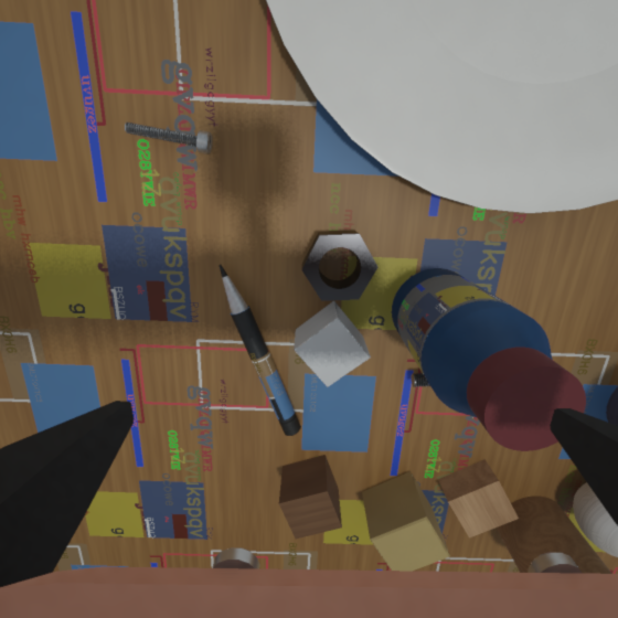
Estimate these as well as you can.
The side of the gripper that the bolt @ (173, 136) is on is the left.
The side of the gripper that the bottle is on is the right.
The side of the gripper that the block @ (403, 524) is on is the right.
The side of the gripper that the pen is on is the left.
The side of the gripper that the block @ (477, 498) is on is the right.
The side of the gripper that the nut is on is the right.
